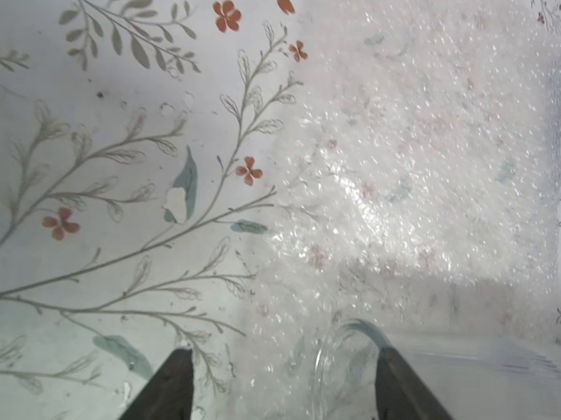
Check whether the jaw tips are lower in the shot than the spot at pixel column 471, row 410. nope
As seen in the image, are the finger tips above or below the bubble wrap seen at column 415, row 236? below
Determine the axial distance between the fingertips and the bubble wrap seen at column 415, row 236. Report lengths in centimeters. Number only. 12.1
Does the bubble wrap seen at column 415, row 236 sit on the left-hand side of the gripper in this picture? nope
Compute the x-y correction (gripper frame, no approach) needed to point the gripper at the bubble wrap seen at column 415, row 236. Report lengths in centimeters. right 7.9 and down 4.9
